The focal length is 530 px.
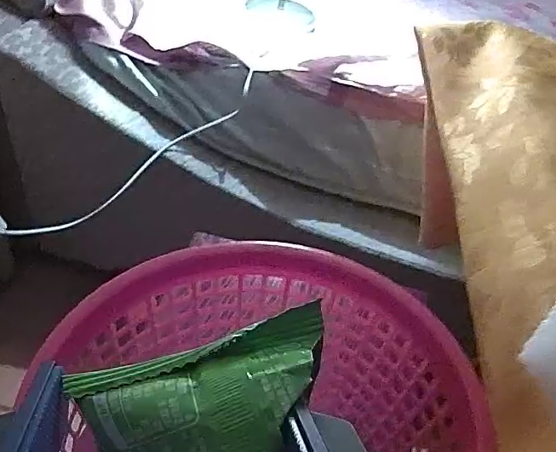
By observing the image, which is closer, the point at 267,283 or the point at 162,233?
the point at 267,283

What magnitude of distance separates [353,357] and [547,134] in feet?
0.586

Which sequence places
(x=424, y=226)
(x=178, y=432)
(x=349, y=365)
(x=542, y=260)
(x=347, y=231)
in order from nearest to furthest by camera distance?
(x=178, y=432) → (x=542, y=260) → (x=349, y=365) → (x=424, y=226) → (x=347, y=231)

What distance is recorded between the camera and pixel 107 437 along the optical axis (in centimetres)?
9.9

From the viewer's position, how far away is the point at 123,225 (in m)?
0.793

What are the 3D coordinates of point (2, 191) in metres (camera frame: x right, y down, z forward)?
(-0.460, -0.062, 0.800)

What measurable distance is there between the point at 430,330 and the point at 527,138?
141 millimetres

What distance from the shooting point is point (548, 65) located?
14.82 inches

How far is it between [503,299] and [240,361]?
17.7 centimetres

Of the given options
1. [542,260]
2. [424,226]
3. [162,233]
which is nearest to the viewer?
[542,260]

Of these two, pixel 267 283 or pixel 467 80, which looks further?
pixel 467 80

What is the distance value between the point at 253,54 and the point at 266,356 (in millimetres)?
645

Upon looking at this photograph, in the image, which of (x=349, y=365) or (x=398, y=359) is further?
(x=349, y=365)

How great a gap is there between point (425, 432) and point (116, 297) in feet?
0.555

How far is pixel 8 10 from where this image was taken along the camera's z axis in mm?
682

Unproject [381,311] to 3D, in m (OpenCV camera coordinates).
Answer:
(0.054, 0.043, 0.266)

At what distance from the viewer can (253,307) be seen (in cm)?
28.8

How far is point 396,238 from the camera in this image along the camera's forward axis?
716mm

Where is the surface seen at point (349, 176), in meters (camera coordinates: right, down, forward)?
(0.101, -0.068, 0.729)

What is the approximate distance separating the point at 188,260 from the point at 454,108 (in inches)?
9.08

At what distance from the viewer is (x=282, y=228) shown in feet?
2.387

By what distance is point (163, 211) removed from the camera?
756mm

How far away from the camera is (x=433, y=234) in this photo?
64.8 centimetres
